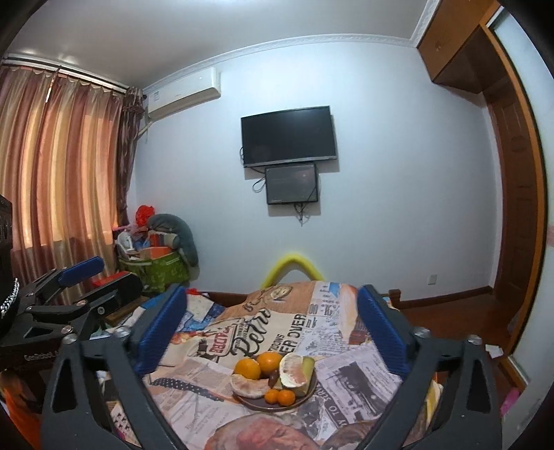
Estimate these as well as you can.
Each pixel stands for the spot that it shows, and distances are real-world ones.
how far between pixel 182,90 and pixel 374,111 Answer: roughly 1738 mm
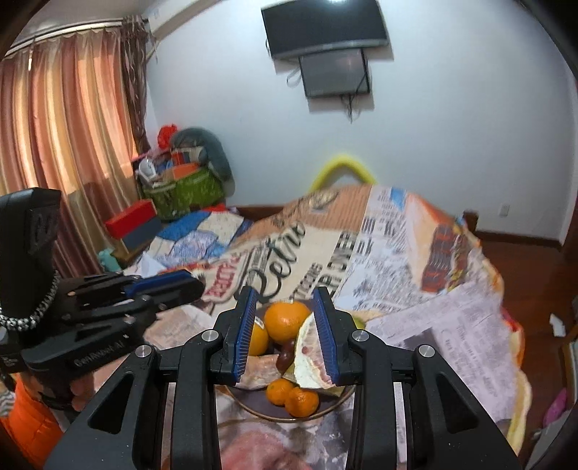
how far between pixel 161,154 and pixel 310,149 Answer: roughly 1258 mm
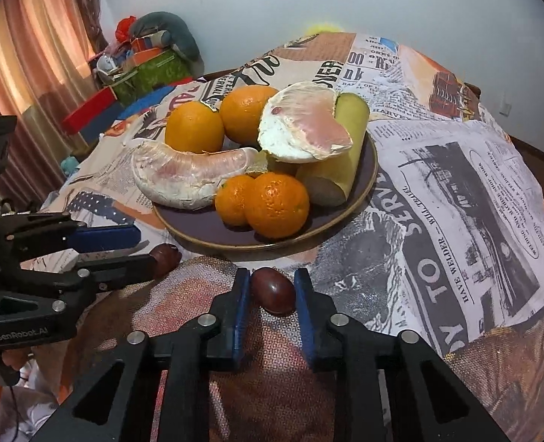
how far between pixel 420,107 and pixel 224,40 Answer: roughly 1509 mm
